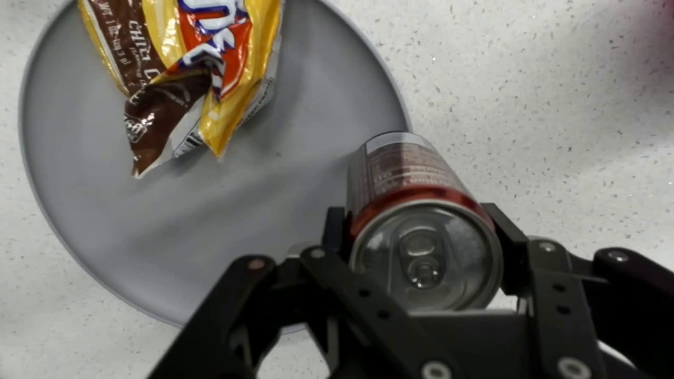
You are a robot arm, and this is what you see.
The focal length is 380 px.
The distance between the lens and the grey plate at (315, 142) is 25.5 centimetres.
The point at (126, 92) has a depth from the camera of 23.3 centimetres.
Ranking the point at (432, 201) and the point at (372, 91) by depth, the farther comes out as the point at (372, 91).
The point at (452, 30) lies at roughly 22.8 centimetres from the camera.
